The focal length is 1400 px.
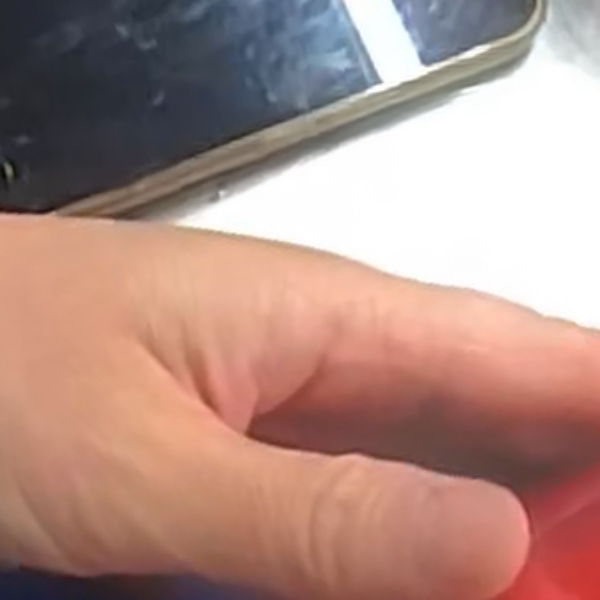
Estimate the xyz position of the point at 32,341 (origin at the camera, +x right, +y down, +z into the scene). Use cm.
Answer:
(-4.0, 0.6, 20.9)

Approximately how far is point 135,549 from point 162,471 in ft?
0.041

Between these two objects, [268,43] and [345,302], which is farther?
[268,43]

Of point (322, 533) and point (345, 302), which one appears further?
point (345, 302)

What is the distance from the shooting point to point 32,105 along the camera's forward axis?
320 millimetres

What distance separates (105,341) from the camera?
20.8 centimetres

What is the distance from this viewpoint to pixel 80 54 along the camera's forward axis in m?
0.326

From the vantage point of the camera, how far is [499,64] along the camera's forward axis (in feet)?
1.105

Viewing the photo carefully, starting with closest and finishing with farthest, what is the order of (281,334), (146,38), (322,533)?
1. (322,533)
2. (281,334)
3. (146,38)

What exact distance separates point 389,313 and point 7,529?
0.068 m

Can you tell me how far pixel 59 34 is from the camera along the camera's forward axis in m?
0.327

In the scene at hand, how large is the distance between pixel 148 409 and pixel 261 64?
144 mm

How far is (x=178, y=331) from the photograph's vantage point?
0.695ft

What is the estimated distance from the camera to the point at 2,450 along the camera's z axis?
0.674 feet

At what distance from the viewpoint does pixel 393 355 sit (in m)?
0.224

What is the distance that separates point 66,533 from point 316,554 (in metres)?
0.038

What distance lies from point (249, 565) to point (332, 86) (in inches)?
6.14

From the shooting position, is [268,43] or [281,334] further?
[268,43]

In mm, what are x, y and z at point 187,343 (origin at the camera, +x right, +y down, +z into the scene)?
(-17, 7, 212)

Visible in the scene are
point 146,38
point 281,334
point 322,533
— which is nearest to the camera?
point 322,533

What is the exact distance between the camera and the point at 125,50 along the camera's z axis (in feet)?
1.077

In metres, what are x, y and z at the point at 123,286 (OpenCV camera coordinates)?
(-0.027, -0.002, 0.213)
